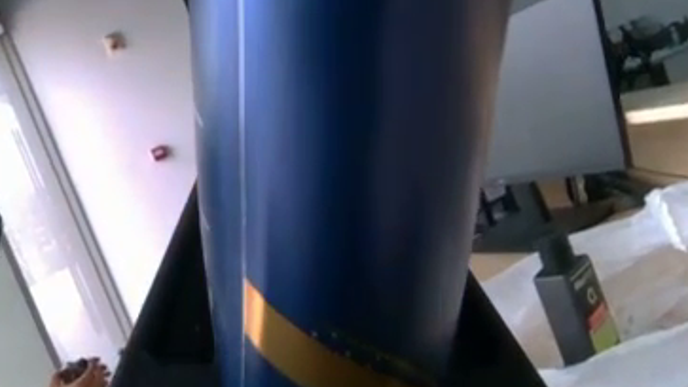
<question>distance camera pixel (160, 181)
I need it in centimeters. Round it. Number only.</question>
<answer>374</answer>
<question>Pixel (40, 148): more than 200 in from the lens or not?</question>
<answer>No</answer>
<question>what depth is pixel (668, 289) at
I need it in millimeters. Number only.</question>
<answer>629</answer>
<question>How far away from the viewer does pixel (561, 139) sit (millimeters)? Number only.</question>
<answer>973</answer>
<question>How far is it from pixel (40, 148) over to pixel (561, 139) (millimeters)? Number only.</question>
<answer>3444</answer>
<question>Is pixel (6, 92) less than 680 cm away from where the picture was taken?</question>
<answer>Yes</answer>
